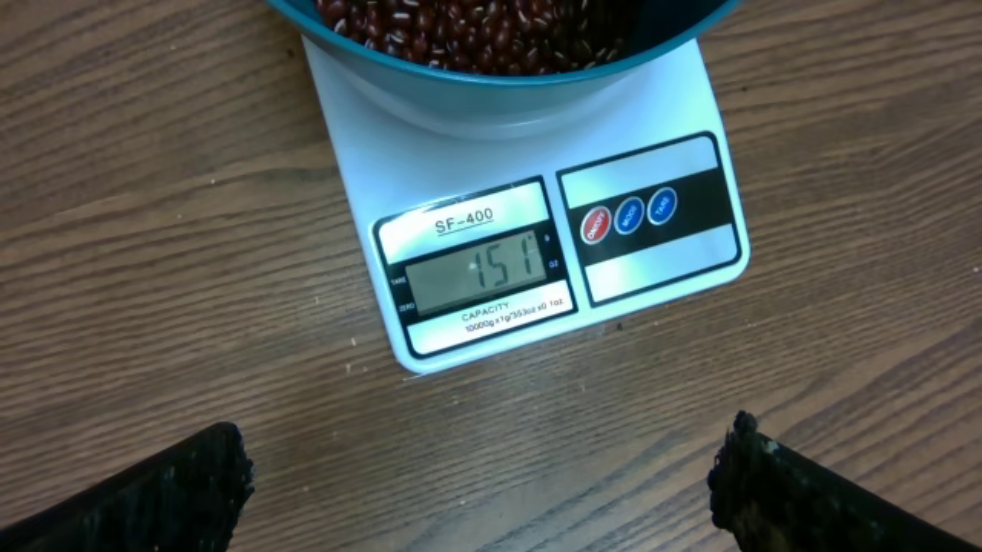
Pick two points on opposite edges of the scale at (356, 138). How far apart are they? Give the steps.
Actual span ≈ 15.0 cm
Opposite edges: (354, 211), (715, 108)
Span in the image = sqrt((715 - 354)^2 + (211 - 108)^2) = 375 px
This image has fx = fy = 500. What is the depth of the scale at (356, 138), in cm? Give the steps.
Depth = focal length * actual span / span in the image = 500 * 15.0 / 375 = 20.0 cm
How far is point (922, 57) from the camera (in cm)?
23.6
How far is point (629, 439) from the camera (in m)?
0.214
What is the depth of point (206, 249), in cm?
20.3
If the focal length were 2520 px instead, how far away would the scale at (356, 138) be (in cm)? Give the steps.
Depth = focal length * actual span / span in the image = 2520 * 15.0 / 375 = 100.8 cm
